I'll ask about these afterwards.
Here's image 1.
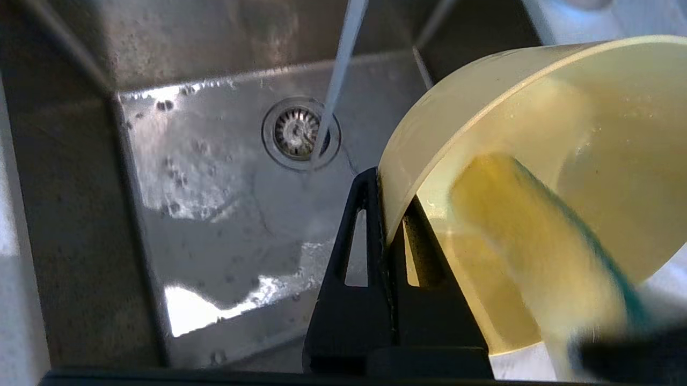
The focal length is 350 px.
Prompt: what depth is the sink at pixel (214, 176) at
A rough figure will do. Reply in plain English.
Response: Along the camera's viewing axis, the sink at pixel (214, 176) is 45 centimeters out.

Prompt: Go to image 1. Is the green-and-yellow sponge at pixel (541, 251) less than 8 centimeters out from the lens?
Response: No.

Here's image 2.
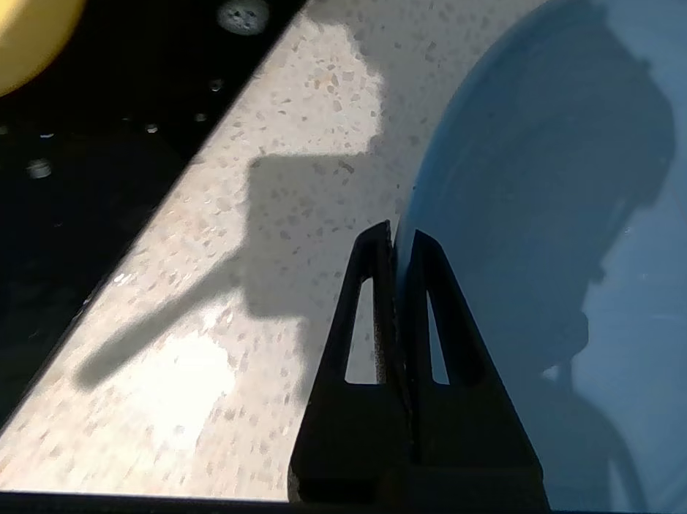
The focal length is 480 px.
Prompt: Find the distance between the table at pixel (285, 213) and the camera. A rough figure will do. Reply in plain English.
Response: The distance between the lens and the table at pixel (285, 213) is 17 centimeters.

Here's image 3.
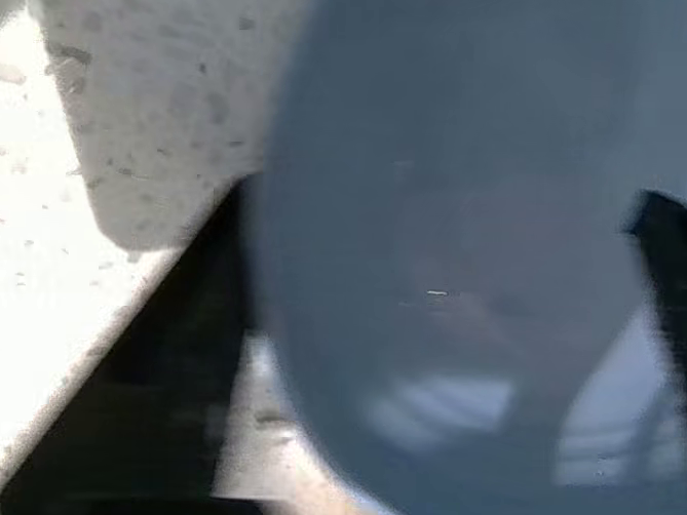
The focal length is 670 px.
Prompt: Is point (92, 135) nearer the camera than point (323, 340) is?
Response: Yes.

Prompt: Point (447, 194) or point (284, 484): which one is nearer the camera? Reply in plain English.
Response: Comparing point (447, 194) with point (284, 484), the nearer to the camera is point (447, 194).

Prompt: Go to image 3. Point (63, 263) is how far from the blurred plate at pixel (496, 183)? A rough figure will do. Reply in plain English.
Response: The vector from the blurred plate at pixel (496, 183) to point (63, 263) has a length of 8 centimeters.

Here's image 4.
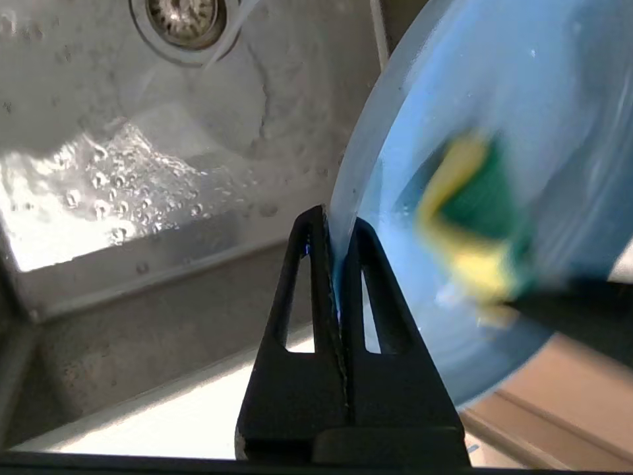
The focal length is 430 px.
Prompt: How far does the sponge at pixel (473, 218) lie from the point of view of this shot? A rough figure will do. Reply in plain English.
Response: The estimated depth of the sponge at pixel (473, 218) from the camera is 19 centimeters.

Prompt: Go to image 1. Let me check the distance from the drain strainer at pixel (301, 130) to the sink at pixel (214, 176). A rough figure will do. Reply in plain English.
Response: The 3D distance between the drain strainer at pixel (301, 130) and the sink at pixel (214, 176) comes to 13 centimeters.

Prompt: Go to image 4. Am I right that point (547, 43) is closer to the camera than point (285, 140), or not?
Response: Yes.

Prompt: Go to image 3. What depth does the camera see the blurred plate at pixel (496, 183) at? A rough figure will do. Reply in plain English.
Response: The camera's distance to the blurred plate at pixel (496, 183) comes out to 14 centimeters.

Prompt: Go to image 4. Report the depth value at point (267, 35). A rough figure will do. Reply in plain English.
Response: The picture puts point (267, 35) at a depth of 46 centimeters.

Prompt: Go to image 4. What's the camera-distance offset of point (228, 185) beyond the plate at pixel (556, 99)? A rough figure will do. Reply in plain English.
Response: From the camera, point (228, 185) is more distant than the plate at pixel (556, 99) by 26 centimeters.

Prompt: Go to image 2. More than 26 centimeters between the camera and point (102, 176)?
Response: No.

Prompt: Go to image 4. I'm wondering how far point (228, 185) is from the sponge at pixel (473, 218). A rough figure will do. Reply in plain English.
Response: The distance of the sponge at pixel (473, 218) from point (228, 185) is about 31 centimeters.

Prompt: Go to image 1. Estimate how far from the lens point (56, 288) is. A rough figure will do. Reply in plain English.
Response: The camera's distance to point (56, 288) comes out to 24 centimeters.

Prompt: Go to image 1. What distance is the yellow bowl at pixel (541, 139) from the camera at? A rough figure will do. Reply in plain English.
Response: The estimated depth of the yellow bowl at pixel (541, 139) from the camera is 16 centimeters.

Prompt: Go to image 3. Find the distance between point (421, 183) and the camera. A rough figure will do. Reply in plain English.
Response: The distance between the lens and point (421, 183) is 13 centimeters.

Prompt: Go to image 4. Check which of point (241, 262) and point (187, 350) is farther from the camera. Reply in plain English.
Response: Of point (241, 262) and point (187, 350), the one with the larger depth is point (241, 262).

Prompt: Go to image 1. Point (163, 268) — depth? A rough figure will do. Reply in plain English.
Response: In camera coordinates, point (163, 268) has a depth of 41 centimeters.

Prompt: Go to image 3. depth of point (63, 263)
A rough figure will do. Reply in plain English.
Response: Measured from the camera, point (63, 263) is 12 centimeters away.

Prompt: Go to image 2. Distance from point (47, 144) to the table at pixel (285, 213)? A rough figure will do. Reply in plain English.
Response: The 3D distance between the table at pixel (285, 213) and point (47, 144) comes to 8 centimeters.

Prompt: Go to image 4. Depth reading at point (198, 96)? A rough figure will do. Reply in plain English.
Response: Relative to the camera, point (198, 96) sits at a depth of 43 centimeters.

